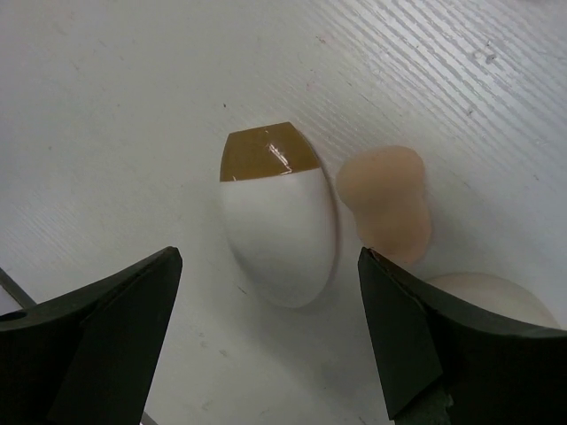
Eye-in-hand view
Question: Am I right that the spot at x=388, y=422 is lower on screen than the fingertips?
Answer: Yes

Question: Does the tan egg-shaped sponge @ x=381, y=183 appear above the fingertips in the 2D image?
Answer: Yes

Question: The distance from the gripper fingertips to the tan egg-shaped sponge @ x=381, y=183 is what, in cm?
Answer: Approx. 5.6 cm

